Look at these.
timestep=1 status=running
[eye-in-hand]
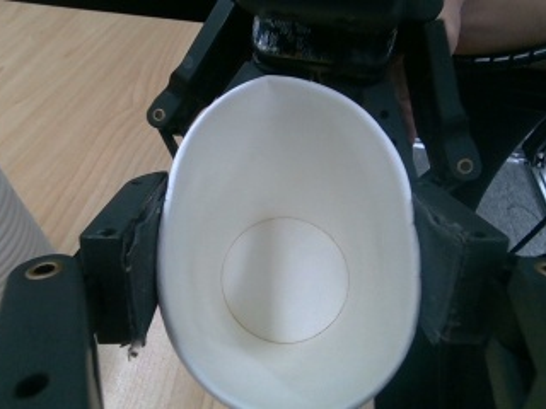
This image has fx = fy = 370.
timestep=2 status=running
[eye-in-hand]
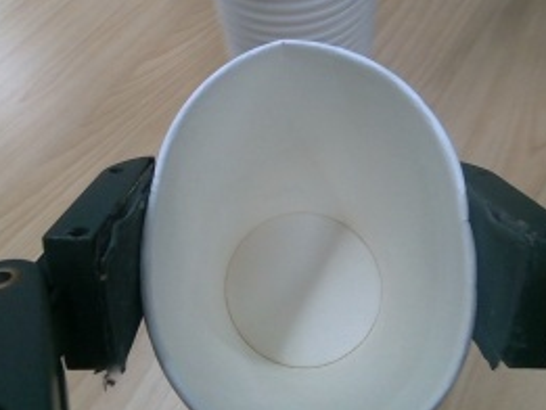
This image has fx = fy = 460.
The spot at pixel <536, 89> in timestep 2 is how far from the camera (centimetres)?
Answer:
25.3 centimetres
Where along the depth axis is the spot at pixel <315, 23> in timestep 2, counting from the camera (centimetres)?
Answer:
17.9 centimetres
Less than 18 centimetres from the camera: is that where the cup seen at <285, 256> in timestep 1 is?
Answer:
yes
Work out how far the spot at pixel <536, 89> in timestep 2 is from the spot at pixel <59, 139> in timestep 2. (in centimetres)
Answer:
28.0 centimetres
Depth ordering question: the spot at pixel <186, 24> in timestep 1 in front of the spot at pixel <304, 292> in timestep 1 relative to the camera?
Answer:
no
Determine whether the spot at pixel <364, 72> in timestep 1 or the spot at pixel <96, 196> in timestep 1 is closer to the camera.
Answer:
the spot at pixel <364, 72> in timestep 1
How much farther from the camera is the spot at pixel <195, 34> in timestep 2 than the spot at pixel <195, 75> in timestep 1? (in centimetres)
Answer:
15.7 centimetres
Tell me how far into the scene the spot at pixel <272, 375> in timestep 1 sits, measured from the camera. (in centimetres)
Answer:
9.2 centimetres
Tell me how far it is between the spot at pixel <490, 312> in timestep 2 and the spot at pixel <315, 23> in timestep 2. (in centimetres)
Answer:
13.6 centimetres
